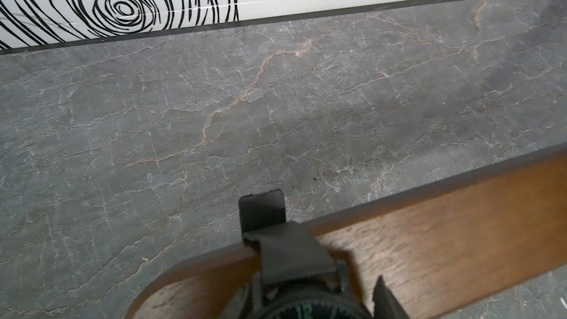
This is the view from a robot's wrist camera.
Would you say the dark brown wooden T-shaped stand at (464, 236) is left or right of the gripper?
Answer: For the dark brown wooden T-shaped stand at (464, 236), it's right.
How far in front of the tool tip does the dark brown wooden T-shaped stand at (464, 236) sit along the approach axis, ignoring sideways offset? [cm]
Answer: 2.4cm.
